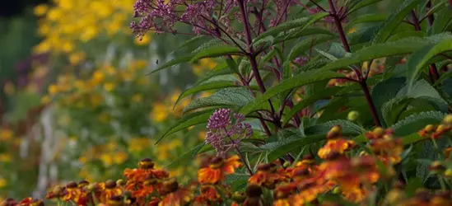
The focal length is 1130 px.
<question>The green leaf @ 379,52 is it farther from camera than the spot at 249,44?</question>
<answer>Nope</answer>
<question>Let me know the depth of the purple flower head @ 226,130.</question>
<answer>1.53 m</answer>
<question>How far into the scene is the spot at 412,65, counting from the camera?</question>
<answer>1.32 m</answer>
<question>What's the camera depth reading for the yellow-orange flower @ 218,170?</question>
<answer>1.35 m</answer>
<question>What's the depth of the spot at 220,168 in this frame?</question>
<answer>1.36 m</answer>
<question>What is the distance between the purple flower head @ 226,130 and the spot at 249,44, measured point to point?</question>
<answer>0.17 m</answer>
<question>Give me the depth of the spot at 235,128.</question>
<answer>1.53 m</answer>
